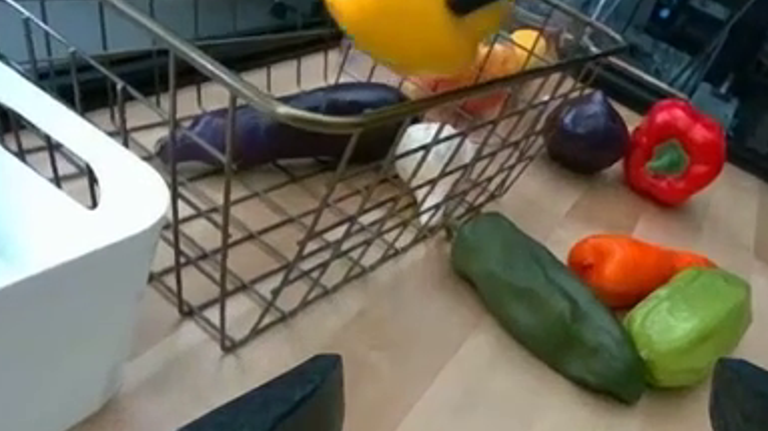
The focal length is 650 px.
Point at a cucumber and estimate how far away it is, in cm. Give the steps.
Pixel: (538, 299)
Edges: (462, 225), (637, 399)
Apparent span = √((637 − 462)² + (399 − 225)²) = 247 px
Real span ≈ 12.8 cm
Depth = focal length × real span / apparent span = 650 × 12.8 / 247 = 33.7 cm
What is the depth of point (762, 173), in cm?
68.2
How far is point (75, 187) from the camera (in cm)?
29.6
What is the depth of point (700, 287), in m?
0.339
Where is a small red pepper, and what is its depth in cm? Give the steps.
Pixel: (676, 157)
Edges: (648, 194), (702, 113)
Apparent span = √((702 − 648)² + (194 − 113)²) = 97 px
Real span ≈ 7.4 cm
Depth = focal length × real span / apparent span = 650 × 7.4 / 97 = 49.6 cm
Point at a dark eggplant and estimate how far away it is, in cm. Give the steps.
Pixel: (586, 133)
Edges: (548, 154), (620, 118)
Apparent span = √((620 − 548)² + (154 − 118)²) = 80 px
Real span ≈ 6.2 cm
Depth = focal length × real span / apparent span = 650 × 6.2 / 80 = 50.4 cm
